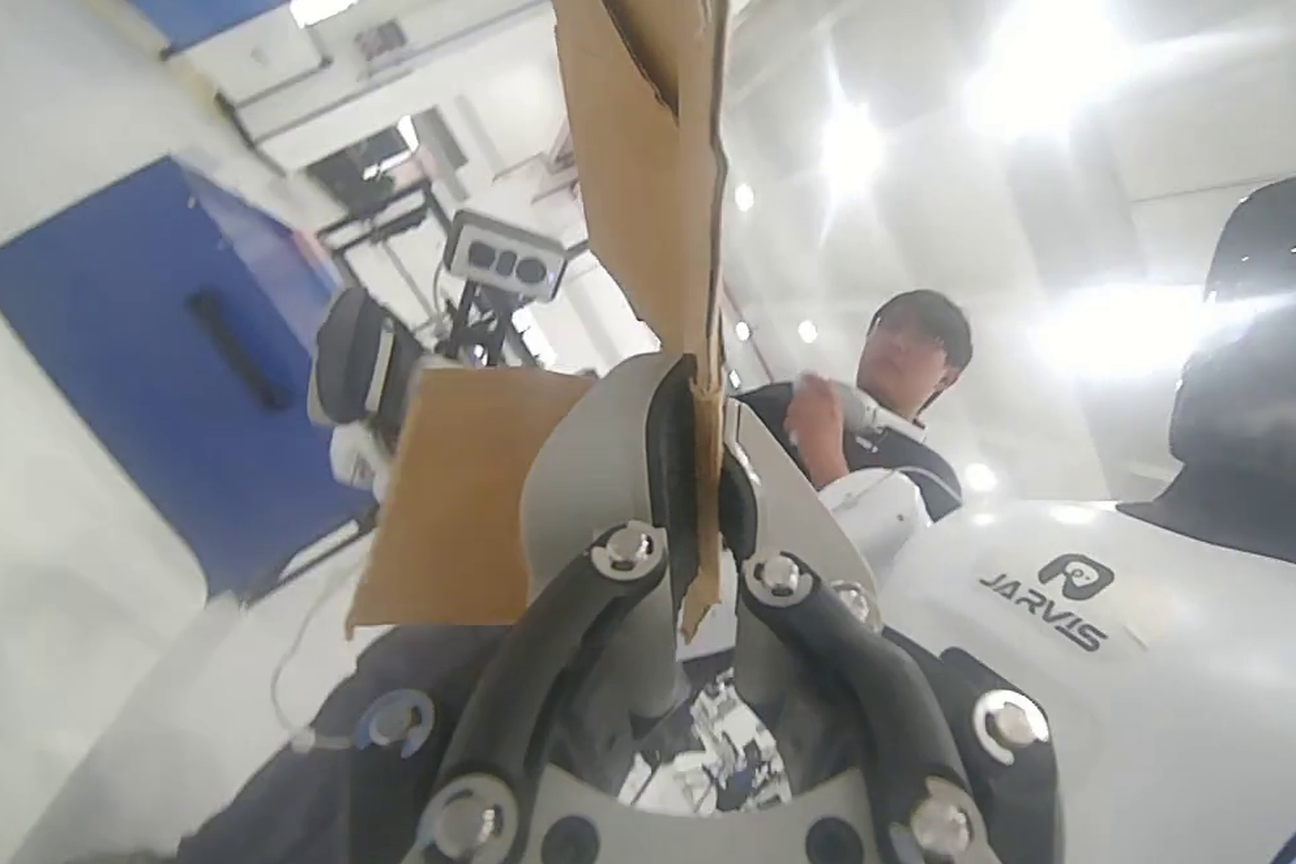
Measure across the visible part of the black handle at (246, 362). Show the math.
Real span ≈ 14.0 cm
Opposite edges: (197, 292), (279, 410)
Apparent span = √((279 - 197)² + (410 - 292)²) = 144 px
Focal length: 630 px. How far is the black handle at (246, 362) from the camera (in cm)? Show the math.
Distance = focal length × real span / apparent span = 630 × 14.0 / 144 = 61.2 cm
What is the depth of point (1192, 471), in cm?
41.4
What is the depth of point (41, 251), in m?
0.54
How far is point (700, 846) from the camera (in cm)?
5.9
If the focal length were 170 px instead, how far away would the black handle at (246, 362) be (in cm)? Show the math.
Distance = focal length × real span / apparent span = 170 × 14.0 / 144 = 16.5 cm
